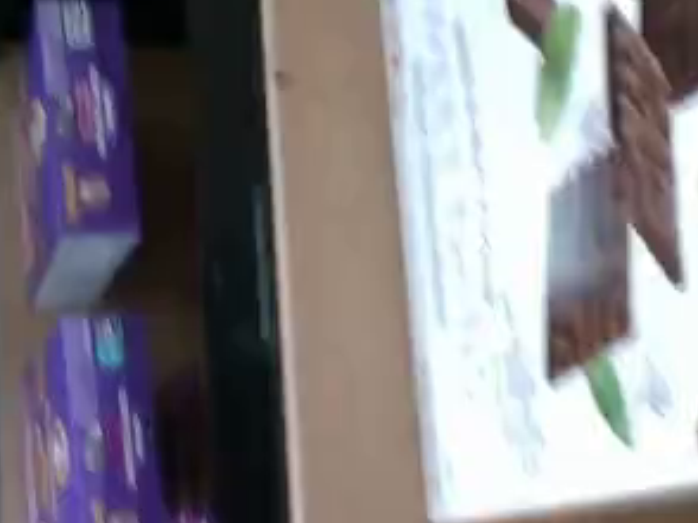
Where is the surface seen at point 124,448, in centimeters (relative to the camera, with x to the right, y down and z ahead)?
(-11.7, 9.7, 74.8)

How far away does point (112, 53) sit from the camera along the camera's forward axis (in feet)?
2.615

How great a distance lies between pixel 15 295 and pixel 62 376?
0.706ft

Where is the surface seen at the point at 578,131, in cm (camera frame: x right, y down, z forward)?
(3.9, -2.2, 24.3)

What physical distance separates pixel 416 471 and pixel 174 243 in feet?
2.287

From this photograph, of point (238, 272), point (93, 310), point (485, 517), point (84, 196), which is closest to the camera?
point (485, 517)

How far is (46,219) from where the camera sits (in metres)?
0.813

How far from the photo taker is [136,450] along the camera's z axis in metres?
0.750

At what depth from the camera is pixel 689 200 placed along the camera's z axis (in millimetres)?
211

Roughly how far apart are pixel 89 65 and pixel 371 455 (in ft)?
1.717

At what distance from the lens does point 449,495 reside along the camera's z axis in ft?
0.999

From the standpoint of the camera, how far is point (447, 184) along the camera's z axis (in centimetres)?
30.0

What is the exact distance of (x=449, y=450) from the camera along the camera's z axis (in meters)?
0.303

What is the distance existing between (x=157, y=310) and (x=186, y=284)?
27mm

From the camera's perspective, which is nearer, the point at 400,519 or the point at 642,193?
the point at 642,193

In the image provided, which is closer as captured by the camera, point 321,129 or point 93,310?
point 321,129

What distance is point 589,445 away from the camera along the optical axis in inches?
9.57

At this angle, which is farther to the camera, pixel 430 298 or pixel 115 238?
pixel 115 238

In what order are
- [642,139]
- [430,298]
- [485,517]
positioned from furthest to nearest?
1. [430,298]
2. [485,517]
3. [642,139]

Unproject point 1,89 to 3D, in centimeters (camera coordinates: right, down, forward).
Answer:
(-24.5, -12.1, 100.6)

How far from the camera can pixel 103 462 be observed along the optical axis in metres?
0.743

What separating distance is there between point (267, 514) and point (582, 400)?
116mm

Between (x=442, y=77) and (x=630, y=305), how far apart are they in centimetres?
9.0
